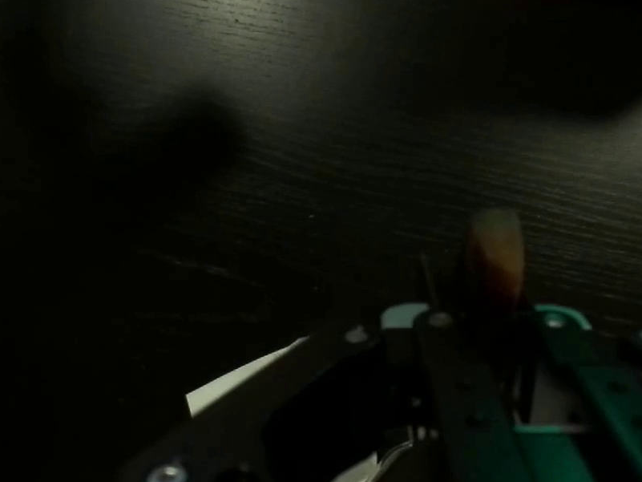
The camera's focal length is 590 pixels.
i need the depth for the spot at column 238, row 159 0.402 meters
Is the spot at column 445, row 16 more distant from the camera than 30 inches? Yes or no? no
